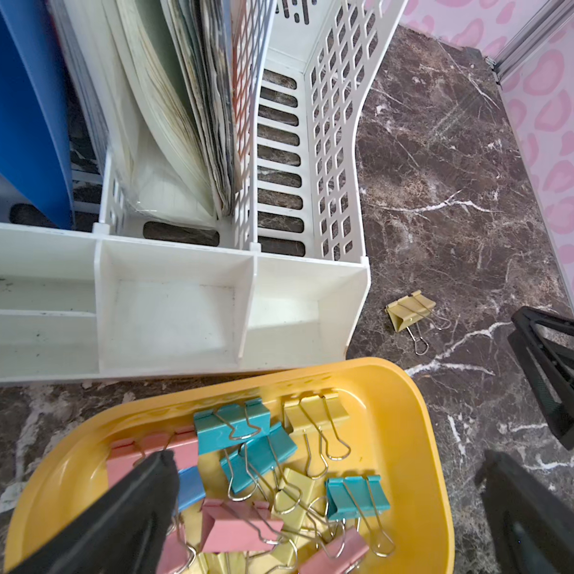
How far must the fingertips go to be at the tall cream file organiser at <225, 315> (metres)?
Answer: The distance from the fingertips to the tall cream file organiser at <225, 315> is 0.167 metres.
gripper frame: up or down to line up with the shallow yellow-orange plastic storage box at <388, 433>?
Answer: In gripper coordinates, pointing straight at the shallow yellow-orange plastic storage box at <388, 433> requires the gripper to move down.
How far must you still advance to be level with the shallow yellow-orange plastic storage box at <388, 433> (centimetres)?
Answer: In the pointing direction, the distance still to close between the jaws and the shallow yellow-orange plastic storage box at <388, 433> is 13.3 centimetres.
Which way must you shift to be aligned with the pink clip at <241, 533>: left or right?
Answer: The pink clip at <241, 533> lies to the gripper's left.
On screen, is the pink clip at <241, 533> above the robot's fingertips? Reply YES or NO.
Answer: NO.
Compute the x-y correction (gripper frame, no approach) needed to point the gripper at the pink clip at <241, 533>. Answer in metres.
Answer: The alignment correction needed for the pink clip at <241, 533> in the gripper frame is 0.054 metres to the left and 0.131 metres down.
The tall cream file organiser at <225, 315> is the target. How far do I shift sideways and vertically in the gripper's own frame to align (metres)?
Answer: In the end effector's frame, pointing the fingers straight at the tall cream file organiser at <225, 315> calls for a shift of 0.076 metres to the left and 0.039 metres down.
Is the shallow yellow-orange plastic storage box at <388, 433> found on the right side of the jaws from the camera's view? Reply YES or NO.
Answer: YES
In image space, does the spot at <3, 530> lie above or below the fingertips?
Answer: In the photo, the spot at <3, 530> is below the fingertips.
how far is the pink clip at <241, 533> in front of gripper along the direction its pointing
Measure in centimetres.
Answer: In the pointing direction, the distance still to close between the jaws and the pink clip at <241, 533> is 5.1 centimetres.
